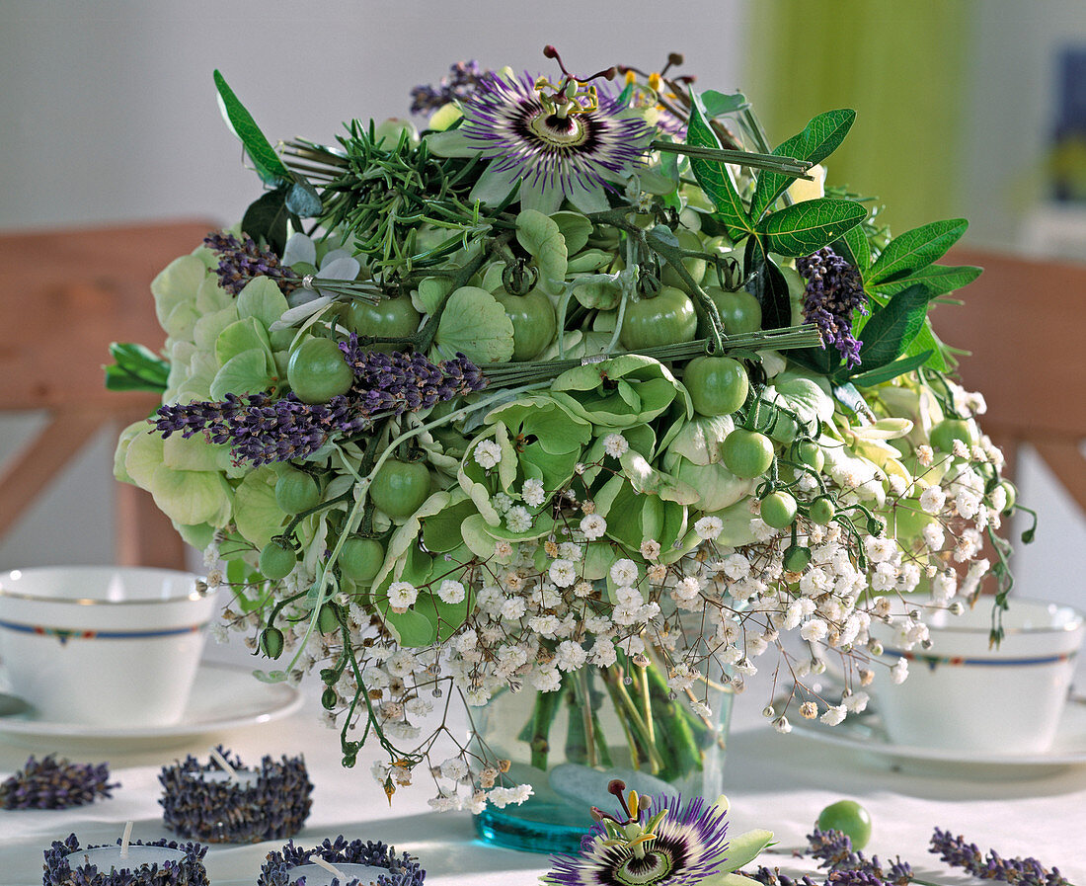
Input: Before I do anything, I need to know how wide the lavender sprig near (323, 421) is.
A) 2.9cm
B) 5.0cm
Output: A
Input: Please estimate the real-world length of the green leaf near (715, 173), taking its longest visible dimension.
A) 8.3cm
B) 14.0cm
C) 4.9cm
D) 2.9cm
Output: C
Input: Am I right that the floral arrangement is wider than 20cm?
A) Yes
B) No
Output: A
